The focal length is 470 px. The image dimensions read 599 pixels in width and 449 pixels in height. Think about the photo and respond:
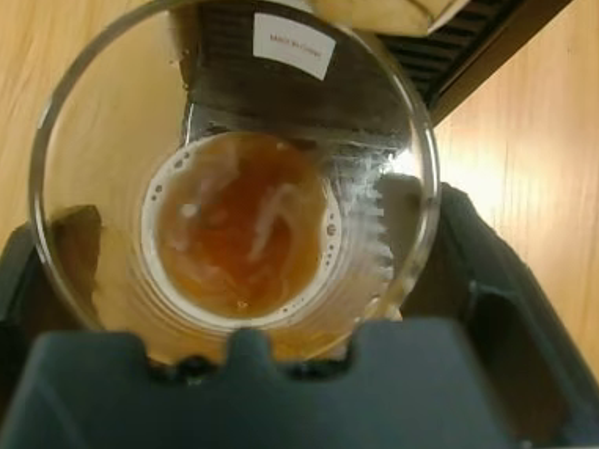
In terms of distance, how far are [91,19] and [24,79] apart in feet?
0.13

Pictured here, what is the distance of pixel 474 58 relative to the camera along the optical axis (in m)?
0.12

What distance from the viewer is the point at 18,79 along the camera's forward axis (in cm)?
18.8

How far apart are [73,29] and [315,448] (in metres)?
0.21

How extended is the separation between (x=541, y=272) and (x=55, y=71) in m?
0.22

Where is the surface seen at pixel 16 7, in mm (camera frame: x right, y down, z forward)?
(-125, -97, 194)

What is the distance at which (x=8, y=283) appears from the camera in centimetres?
8.1

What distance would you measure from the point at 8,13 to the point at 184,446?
221mm

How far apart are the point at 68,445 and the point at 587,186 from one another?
0.23 metres

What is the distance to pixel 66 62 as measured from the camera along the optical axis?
19.2cm

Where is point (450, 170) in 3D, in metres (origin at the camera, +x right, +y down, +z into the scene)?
(0.063, -0.023, 0.207)

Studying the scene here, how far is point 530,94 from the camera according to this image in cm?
21.8

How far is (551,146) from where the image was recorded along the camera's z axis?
215 millimetres

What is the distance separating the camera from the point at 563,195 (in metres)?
0.21

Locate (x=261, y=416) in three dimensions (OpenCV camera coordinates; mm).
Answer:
(-4, 20, 48)

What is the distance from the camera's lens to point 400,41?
0.12 meters

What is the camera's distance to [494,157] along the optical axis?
21.0 centimetres
